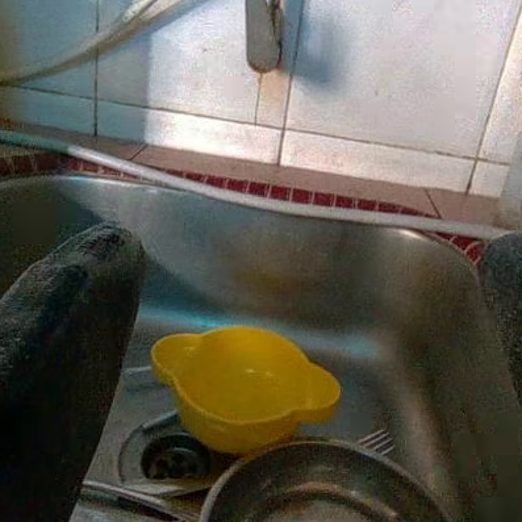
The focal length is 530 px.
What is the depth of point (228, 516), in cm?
31.4
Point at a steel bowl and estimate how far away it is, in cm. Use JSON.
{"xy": [328, 489], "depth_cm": 34.8}
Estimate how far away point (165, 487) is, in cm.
35.5
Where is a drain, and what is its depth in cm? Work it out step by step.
Pixel: (176, 454)
Edges: (140, 458), (210, 453)
Apparent span = sqrt((210 - 140)^2 + (458 - 453)^2) = 70 px
Actual span: about 5.0 cm
Distance from the camera = focal length * actual span / apparent span = 530 * 5.0 / 70 = 37.9 cm
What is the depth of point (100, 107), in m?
0.525
